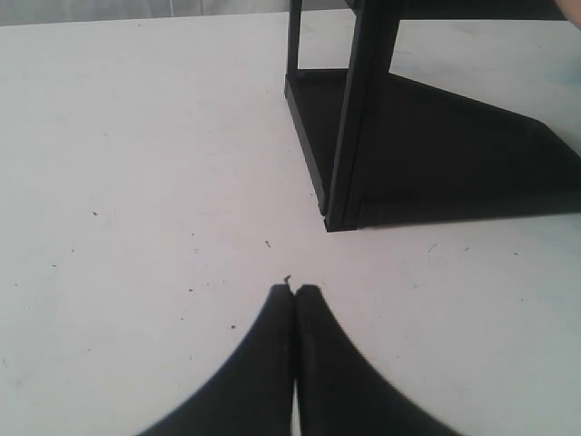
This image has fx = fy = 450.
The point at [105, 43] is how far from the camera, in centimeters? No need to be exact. 66 cm from the camera.
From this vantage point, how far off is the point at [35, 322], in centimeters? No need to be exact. I'd estimate 29 cm.
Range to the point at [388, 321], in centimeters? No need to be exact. Depth: 30 cm.
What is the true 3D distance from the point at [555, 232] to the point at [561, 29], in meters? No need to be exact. About 0.59 m apart.
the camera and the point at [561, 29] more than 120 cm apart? nope
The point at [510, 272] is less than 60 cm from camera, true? yep
